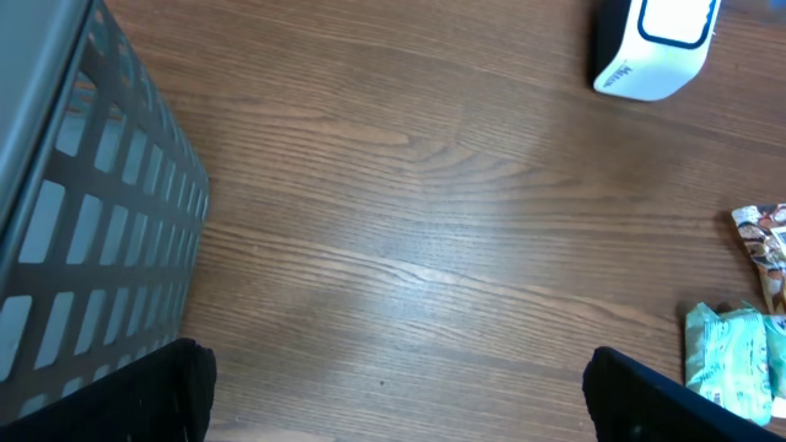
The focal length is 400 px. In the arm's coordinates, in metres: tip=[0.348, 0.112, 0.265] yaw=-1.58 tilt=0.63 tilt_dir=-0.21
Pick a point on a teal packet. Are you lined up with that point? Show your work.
Teal packet: at (727, 372)
Spot straight below the gripper: (348, 307)
Offset right in the image ~ 0.363 m
Offset up in the image ~ -0.059 m
Image right, in the arm's axes = (cos(yaw), sin(yaw)) = (cos(-1.58), sin(-1.58)) = (-0.009, -1.000)
Image up, in the arm's axes = (-sin(yaw), cos(yaw)) = (1.000, -0.009)
Move = offset right * image right + offset up * image up = 0.363 * (-0.009, -1.000) + (-0.059) * (1.000, -0.009) = (-0.062, -0.362) m
Goal = tip + move = (0.348, 0.112) + (-0.062, -0.362) = (0.286, -0.250) m
Length of the move = sqrt((-0.062)**2 + (-0.362)**2) = 0.367 m
Lined up (within 0.02 m)? 0.367 >= 0.02, so no
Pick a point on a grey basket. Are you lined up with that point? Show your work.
Grey basket: at (105, 177)
Spot straight below the gripper: (348, 307)
Offset right in the image ~ -0.103 m
Offset up in the image ~ 0.059 m
Image right, in the arm's axes = (cos(yaw), sin(yaw)) = (cos(-1.58), sin(-1.58)) = (-0.009, -1.000)
Image up, in the arm's axes = (-sin(yaw), cos(yaw)) = (1.000, -0.009)
Move = offset right * image right + offset up * image up = -0.103 * (-0.009, -1.000) + 0.059 * (1.000, -0.009) = (0.060, 0.102) m
Goal = tip + move = (0.348, 0.112) + (0.060, 0.102) = (0.408, 0.214) m
Length of the move = sqrt(0.060**2 + 0.102**2) = 0.118 m
Lined up (within 0.02 m)? 0.118 >= 0.02, so no
